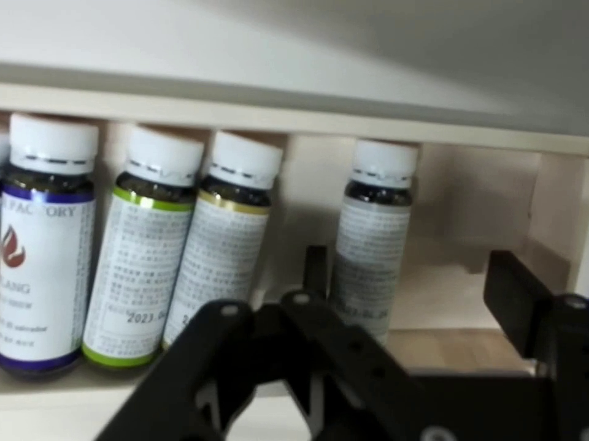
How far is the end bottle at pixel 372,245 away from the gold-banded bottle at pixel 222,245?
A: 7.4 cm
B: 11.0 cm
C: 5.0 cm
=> C: 5.0 cm
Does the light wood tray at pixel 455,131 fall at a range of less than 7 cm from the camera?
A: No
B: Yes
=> A: No
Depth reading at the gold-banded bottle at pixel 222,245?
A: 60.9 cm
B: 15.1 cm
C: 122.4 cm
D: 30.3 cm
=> B: 15.1 cm
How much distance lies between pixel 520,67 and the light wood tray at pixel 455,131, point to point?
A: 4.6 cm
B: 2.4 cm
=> A: 4.6 cm
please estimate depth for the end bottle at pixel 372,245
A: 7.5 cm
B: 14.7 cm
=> B: 14.7 cm
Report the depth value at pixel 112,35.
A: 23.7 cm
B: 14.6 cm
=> B: 14.6 cm
